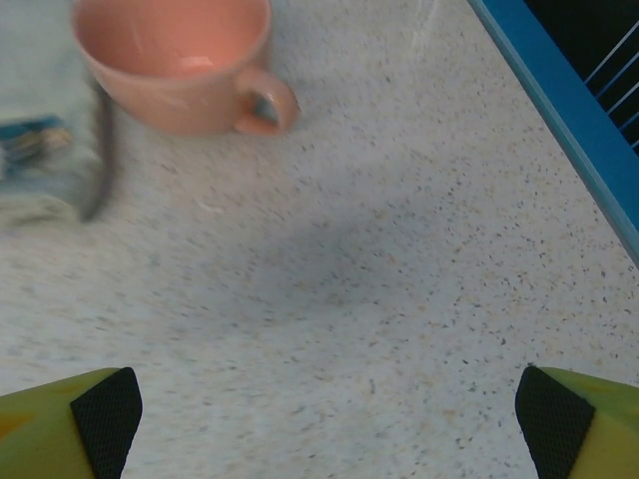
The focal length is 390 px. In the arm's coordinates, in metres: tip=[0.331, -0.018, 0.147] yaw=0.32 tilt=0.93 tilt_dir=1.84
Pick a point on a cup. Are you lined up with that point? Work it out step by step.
Cup: at (183, 64)
Going straight down, the gripper lands at: (309, 417)
Offset right in the image ≈ -0.095 m
Offset up in the image ≈ 0.231 m
Image right, in the arm's axes = (cos(yaw), sin(yaw)) = (cos(0.32), sin(0.32)) = (0.949, 0.315)
Image up, in the arm's axes = (-sin(yaw), cos(yaw)) = (-0.315, 0.949)
Move = offset right × image right + offset up × image up = -0.095 × (0.949, 0.315) + 0.231 × (-0.315, 0.949) = (-0.163, 0.189) m
Target = tip + move = (0.331, -0.018) + (-0.163, 0.189) = (0.168, 0.171) m
Length of the move = √((-0.163)² + 0.189²) = 0.250 m
Lined up (within 0.02 m)? 0.250 ≥ 0.02, so no
